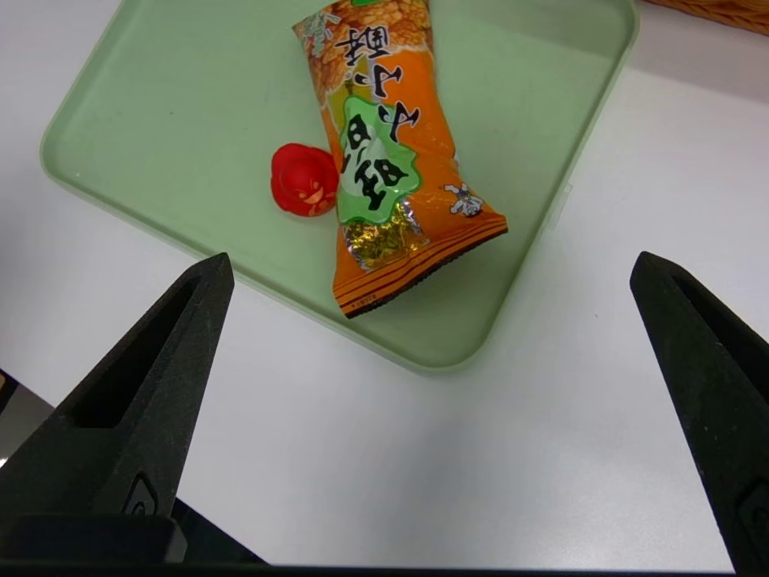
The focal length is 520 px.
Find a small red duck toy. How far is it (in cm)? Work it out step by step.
Location: (303, 181)
Opposite edges: (304, 145), (304, 216)
Span in the image = 216 - 145 = 71 px
Real span ≈ 4.6 cm
Distance from the camera = focal length * real span / span in the image = 520 * 4.6 / 71 = 33.7 cm
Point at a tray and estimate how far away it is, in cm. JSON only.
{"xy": [173, 120], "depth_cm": 39.4}
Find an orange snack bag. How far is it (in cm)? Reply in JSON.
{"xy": [381, 151], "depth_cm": 28.2}
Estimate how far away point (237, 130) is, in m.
0.378
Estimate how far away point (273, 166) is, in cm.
33.9
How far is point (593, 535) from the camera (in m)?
0.269
